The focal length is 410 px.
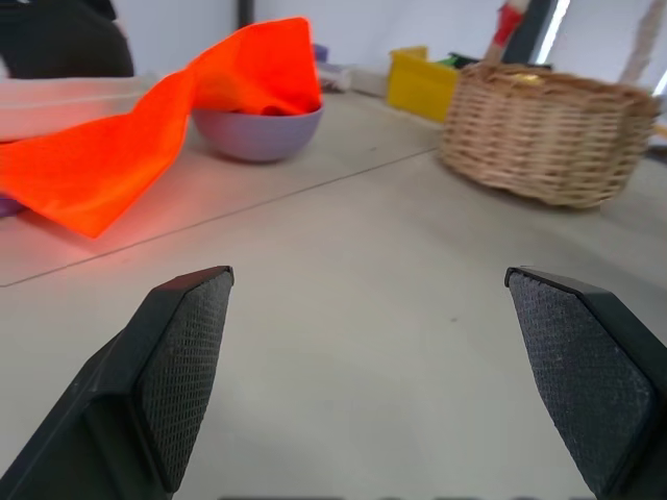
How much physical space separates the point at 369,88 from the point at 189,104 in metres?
0.45

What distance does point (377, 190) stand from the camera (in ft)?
1.23

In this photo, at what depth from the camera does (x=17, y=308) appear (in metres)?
0.20

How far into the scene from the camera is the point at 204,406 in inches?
3.27

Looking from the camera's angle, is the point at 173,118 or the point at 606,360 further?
the point at 173,118

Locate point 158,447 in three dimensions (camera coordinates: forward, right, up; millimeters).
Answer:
(64, -28, -31)

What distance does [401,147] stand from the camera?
0.48 metres

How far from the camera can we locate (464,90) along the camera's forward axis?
0.40 meters

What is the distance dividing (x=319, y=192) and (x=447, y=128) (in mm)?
171

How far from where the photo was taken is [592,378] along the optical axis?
69 mm

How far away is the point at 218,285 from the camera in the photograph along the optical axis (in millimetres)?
93

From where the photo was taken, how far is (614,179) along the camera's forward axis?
381 millimetres

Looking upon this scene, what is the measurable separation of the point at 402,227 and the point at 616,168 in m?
0.22

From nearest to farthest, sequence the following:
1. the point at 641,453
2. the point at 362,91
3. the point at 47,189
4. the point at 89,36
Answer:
the point at 641,453, the point at 47,189, the point at 89,36, the point at 362,91

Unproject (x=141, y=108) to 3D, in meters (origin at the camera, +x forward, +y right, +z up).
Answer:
(0.305, -0.144, 0.107)

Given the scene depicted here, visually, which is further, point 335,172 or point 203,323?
point 335,172

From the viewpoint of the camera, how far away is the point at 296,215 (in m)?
0.32

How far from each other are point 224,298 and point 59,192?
0.653 feet

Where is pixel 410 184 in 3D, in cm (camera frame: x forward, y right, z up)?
(39.5, 7.3, 6.4)

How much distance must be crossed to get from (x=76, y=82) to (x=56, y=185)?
11.1cm

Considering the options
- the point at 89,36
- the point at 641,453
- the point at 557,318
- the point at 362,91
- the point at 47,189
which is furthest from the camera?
the point at 362,91

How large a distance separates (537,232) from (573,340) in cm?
30.5

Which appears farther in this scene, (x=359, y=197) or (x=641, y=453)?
(x=359, y=197)
